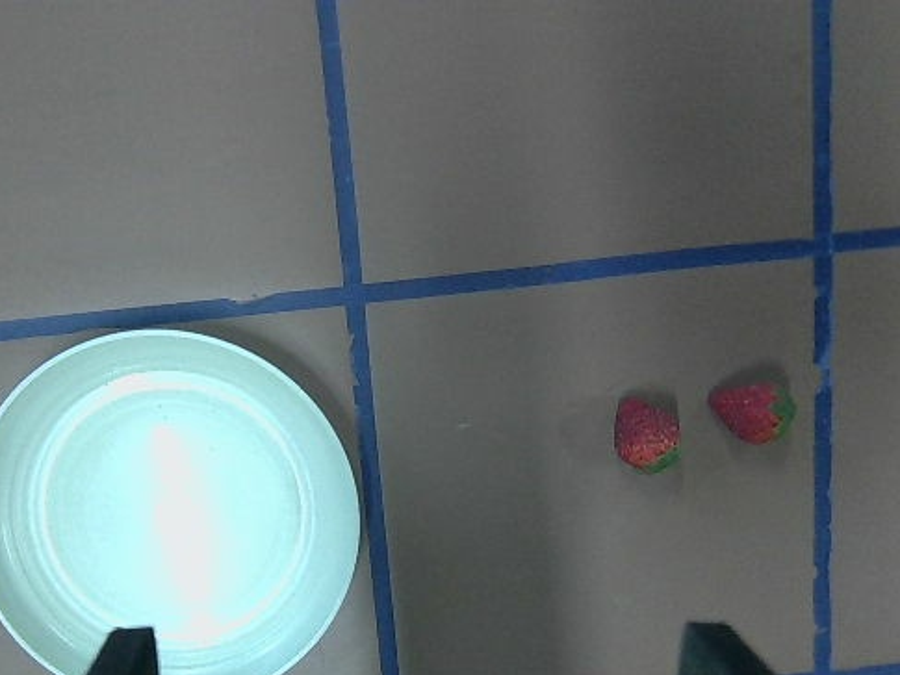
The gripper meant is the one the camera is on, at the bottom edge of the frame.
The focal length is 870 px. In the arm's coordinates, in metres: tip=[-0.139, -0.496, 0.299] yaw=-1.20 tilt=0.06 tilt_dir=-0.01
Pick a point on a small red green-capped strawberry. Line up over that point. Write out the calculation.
Small red green-capped strawberry: pixel (646, 431)
Where the gripper would land: (376, 431)
Offset right in the image ≈ 0.133 m
Offset up in the image ≈ 0.001 m
Image right, in the arm's axes = (cos(yaw), sin(yaw)) = (cos(-1.20), sin(-1.20)) = (0.362, -0.932)
Image up, in the arm's axes = (-sin(yaw), cos(yaw)) = (0.932, 0.362)
Move = offset right × image right + offset up × image up = 0.133 × (0.362, -0.932) + 0.001 × (0.932, 0.362) = (0.049, -0.124) m
Goal = tip + move = (-0.139, -0.496) + (0.049, -0.124) = (-0.090, -0.620) m
Distance to move = √(0.049² + (-0.124)²) = 0.133 m
Lined up before the move (within 0.02 m)? 0.133 ≥ 0.02, so no
